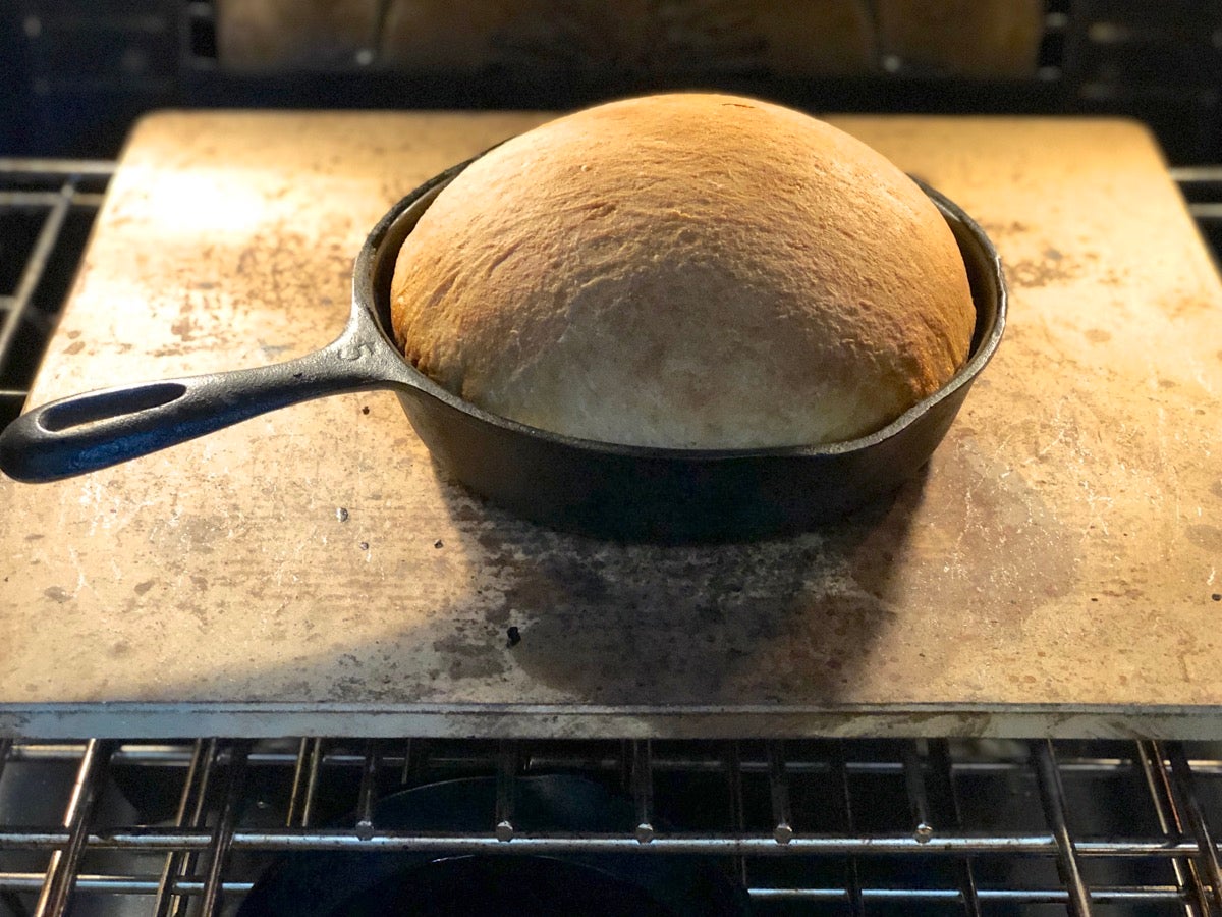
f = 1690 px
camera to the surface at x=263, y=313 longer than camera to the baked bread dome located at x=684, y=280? Yes.
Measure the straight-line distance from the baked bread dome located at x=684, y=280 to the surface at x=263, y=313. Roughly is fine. Roughly 0.21 m.
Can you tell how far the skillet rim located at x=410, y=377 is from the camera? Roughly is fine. Roughly 0.52 m.
